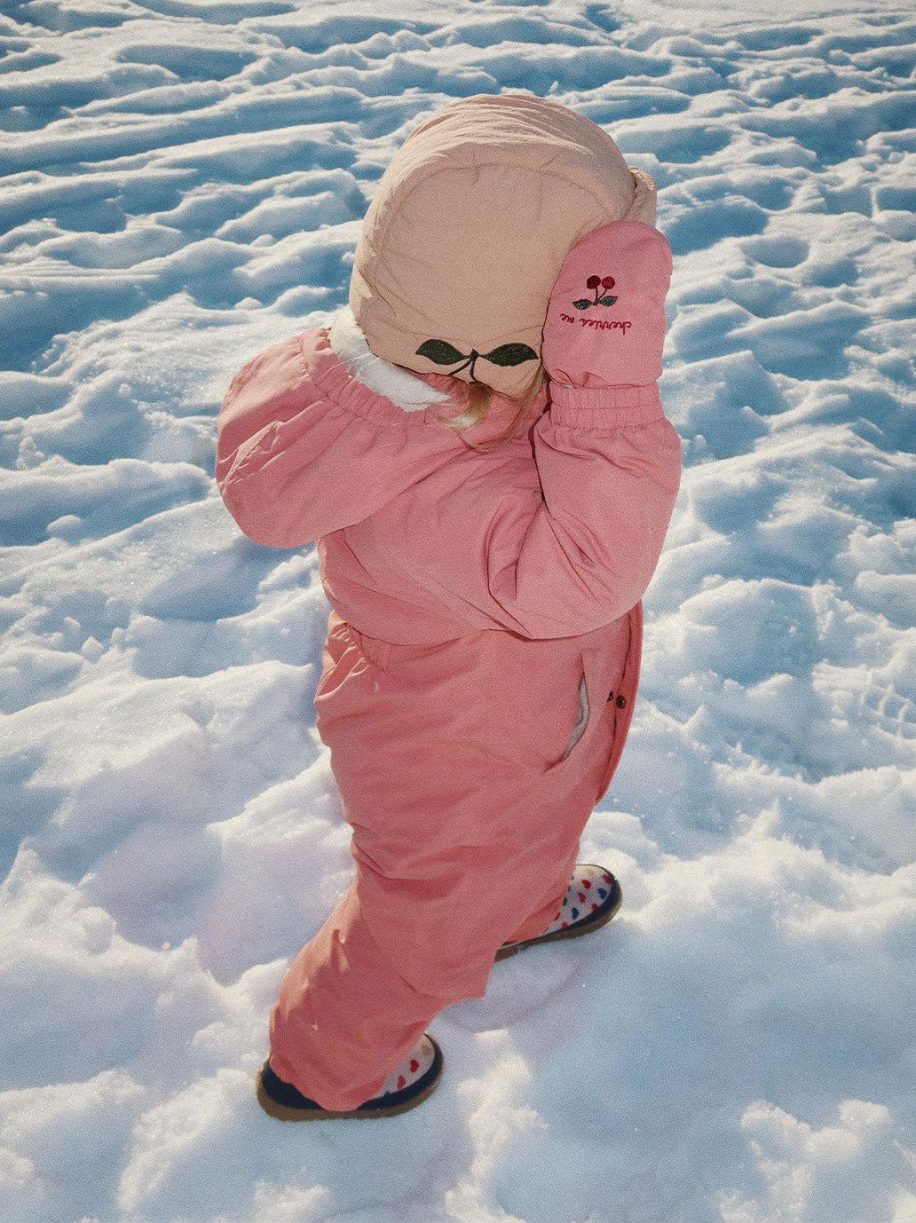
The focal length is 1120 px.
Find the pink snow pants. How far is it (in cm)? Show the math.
Pixel: (443, 832)
Edges: (314, 1096), (637, 604)
Size in pixels = √((637 - 314)² + (1096 - 604)²) = 589 px
Physical size ≈ 47.5 cm
Distance from the camera = focal length · physical size / size in pixels = 1120 · 47.5 / 589 = 90.3 cm
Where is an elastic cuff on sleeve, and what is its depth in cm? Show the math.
Pixel: (604, 405)
Edges: (550, 404), (662, 407)
Size in pixels = √((662 - 550)² + (407 - 404)²) = 112 px
Physical size ≈ 7.7 cm
Distance from the camera = focal length · physical size / size in pixels = 1120 · 7.7 / 112 = 77.0 cm
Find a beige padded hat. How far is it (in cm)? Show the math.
Pixel: (485, 232)
Edges: (387, 359), (575, 113)
Size in pixels = √((575 - 387)² + (359 - 113)²) = 310 px
Physical size ≈ 21.0 cm
Distance from the camera = focal length · physical size / size in pixels = 1120 · 21.0 / 310 = 75.9 cm
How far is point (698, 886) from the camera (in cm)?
116.6
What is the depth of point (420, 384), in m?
0.794
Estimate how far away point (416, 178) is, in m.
0.738
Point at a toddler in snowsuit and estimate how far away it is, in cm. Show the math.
Pixel: (466, 564)
Edges: (400, 1107), (517, 94)
Size in pixels = √((517 - 400)² + (1107 - 94)²) = 1020 px
Physical size ≈ 73.8 cm
Distance from the camera = focal length · physical size / size in pixels = 1120 · 73.8 / 1020 = 81.0 cm
